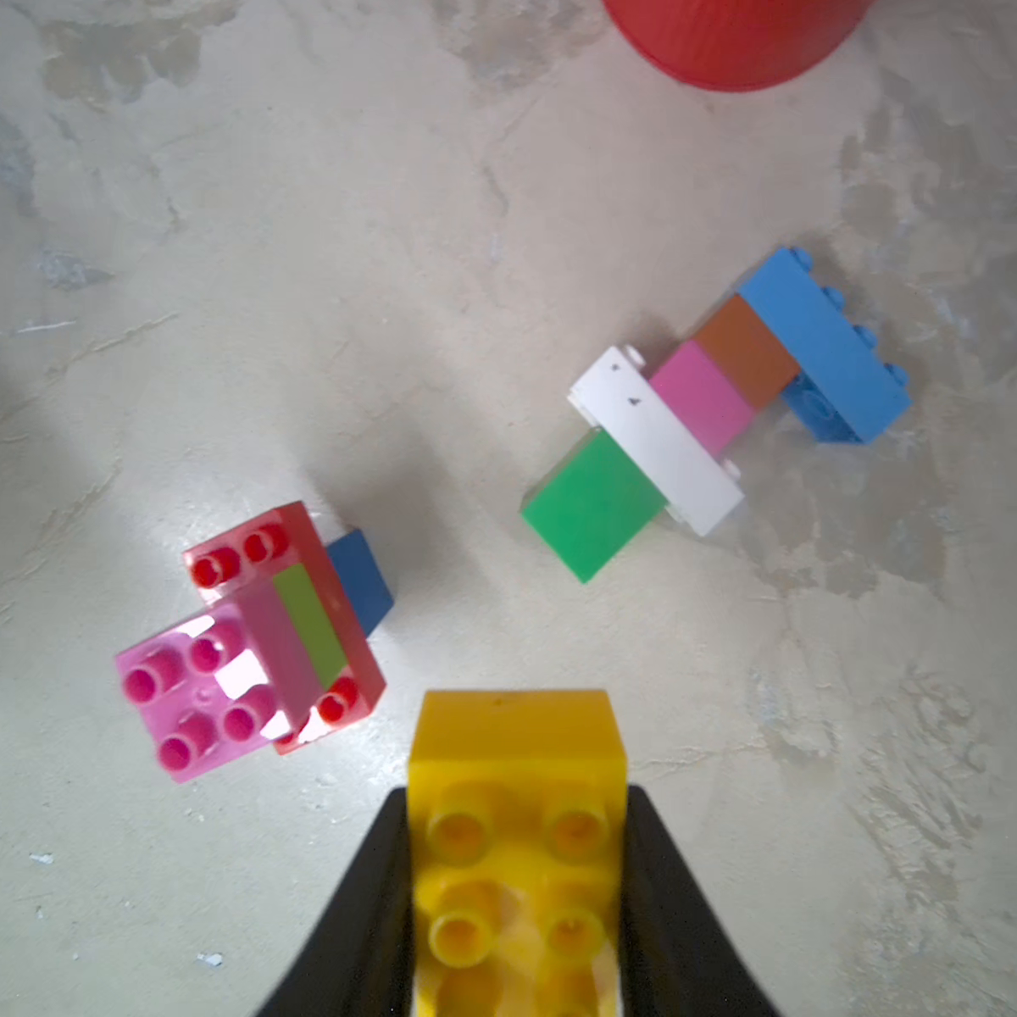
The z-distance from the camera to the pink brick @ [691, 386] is 7 in.
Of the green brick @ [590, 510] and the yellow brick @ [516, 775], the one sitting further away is the green brick.
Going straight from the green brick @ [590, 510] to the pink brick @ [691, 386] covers 2 in.
